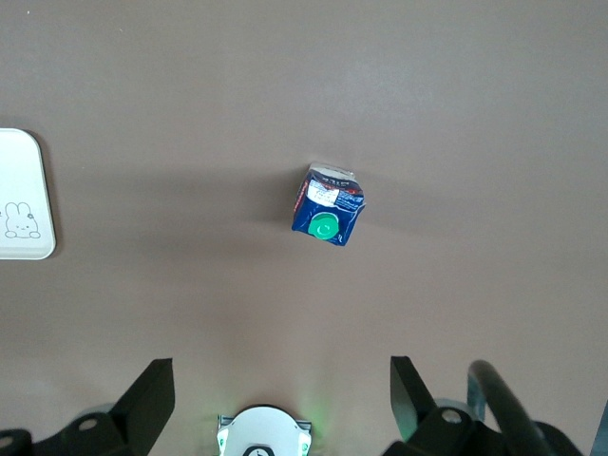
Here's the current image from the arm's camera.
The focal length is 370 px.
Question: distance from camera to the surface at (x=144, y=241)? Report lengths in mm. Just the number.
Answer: 638

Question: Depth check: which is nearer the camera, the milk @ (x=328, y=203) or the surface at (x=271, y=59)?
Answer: milk @ (x=328, y=203)

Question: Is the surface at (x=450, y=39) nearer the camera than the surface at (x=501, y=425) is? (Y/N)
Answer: N

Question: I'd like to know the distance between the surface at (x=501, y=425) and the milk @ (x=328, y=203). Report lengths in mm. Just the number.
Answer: 321

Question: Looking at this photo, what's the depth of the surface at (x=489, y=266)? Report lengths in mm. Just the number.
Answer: 646

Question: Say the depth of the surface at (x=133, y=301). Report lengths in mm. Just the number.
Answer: 668

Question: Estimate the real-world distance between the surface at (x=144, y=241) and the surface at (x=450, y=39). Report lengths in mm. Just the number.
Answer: 593

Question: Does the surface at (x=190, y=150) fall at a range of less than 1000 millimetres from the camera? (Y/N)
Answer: Y

